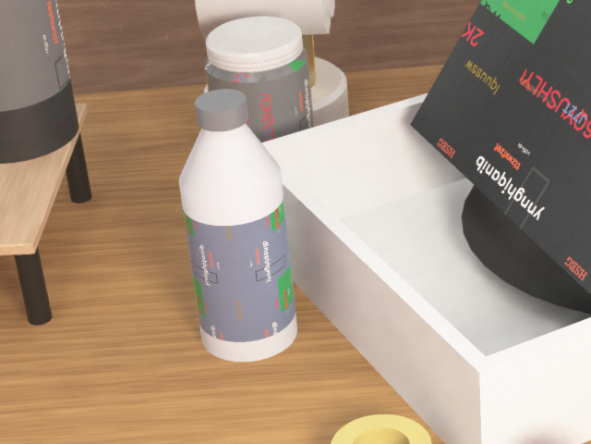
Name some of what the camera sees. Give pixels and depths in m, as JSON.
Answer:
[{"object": "bottle", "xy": [236, 235], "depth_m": 0.882}]

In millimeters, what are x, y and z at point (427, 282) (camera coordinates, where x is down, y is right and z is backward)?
(40, 87, -981)

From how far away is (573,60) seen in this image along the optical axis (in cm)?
91.4

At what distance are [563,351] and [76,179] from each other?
0.451 m

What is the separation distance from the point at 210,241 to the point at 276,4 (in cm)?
28.4

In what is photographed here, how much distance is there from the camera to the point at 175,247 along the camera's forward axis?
1054mm

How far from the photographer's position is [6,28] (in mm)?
987

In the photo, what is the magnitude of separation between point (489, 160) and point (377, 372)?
157 mm

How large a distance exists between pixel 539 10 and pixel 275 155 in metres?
0.202

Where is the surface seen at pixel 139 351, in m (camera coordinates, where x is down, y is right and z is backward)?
(0.082, -0.099, -0.949)

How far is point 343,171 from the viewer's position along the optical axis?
41.12 inches

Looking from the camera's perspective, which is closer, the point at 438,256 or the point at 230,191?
the point at 230,191

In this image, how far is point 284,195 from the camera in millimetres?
967

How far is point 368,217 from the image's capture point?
3.475ft

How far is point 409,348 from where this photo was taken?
2.790ft

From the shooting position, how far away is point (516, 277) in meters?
0.948

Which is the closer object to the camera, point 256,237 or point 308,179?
point 256,237

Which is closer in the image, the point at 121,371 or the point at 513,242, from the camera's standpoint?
the point at 121,371
